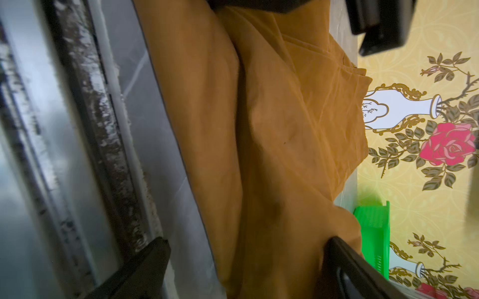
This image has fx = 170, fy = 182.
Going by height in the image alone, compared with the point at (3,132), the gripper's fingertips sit lower.
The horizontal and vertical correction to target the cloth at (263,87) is 1 cm to the right and 7 cm up.
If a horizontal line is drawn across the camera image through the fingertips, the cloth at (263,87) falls above it.
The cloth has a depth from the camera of 10 cm.
